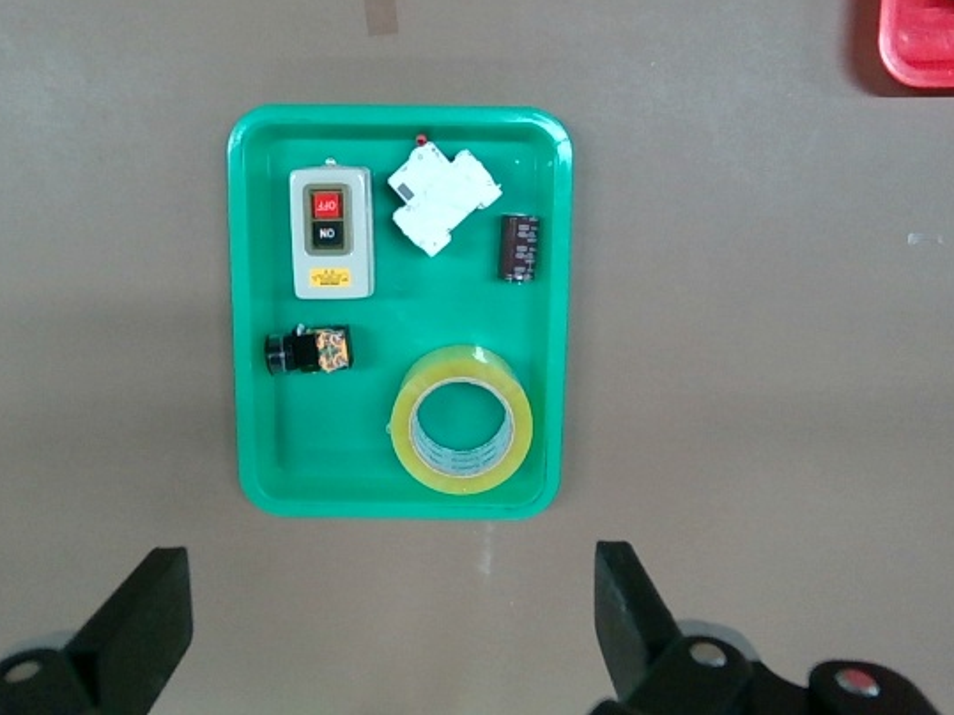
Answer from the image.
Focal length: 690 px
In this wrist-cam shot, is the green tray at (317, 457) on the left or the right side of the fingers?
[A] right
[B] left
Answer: [B] left
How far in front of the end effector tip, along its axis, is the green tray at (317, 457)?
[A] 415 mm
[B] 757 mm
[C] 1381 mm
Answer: [A] 415 mm
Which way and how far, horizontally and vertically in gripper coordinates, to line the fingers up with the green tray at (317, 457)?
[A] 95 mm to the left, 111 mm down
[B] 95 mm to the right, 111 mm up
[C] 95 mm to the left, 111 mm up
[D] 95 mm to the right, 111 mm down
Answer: [A] 95 mm to the left, 111 mm down
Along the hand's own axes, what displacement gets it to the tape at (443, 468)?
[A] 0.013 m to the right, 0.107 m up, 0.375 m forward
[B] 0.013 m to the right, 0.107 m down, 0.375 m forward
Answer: [B] 0.013 m to the right, 0.107 m down, 0.375 m forward
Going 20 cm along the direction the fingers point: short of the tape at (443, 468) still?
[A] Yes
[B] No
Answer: [A] Yes
